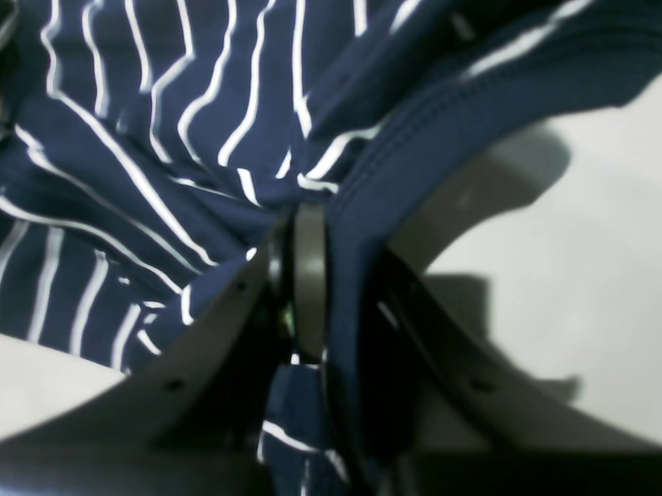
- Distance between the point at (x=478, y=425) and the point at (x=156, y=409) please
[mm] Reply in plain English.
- In the real scene, the point at (x=478, y=425) and the point at (x=156, y=409) are separated by 44 mm, point to point.
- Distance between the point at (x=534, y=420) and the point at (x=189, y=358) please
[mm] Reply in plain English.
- In the real scene, the point at (x=534, y=420) and the point at (x=189, y=358) are separated by 52 mm, point to point.
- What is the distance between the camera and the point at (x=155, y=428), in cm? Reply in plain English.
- The estimated depth of the point at (x=155, y=428) from the camera is 4.8 cm.
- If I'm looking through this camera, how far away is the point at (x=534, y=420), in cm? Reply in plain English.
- Seen from the camera, the point at (x=534, y=420) lies at a depth of 5.2 cm.
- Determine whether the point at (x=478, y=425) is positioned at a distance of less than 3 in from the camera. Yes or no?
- yes
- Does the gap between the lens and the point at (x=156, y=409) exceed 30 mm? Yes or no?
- yes
